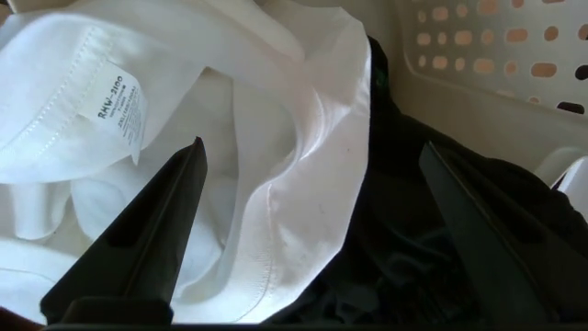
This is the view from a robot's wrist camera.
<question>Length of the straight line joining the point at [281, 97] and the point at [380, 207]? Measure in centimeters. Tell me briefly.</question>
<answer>Around 14.1 cm, point to point.</answer>
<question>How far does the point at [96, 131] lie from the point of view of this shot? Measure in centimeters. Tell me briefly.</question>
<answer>Close to 13.5 cm.</answer>
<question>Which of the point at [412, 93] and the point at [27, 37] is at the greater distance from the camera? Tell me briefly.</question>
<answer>The point at [412, 93] is deeper.</answer>
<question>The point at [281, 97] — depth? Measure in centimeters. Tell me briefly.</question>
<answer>About 13.3 cm from the camera.</answer>
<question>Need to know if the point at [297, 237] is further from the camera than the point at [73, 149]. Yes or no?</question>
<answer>Yes</answer>
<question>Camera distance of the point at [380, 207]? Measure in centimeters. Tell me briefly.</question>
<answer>It's roughly 23.5 cm from the lens.</answer>
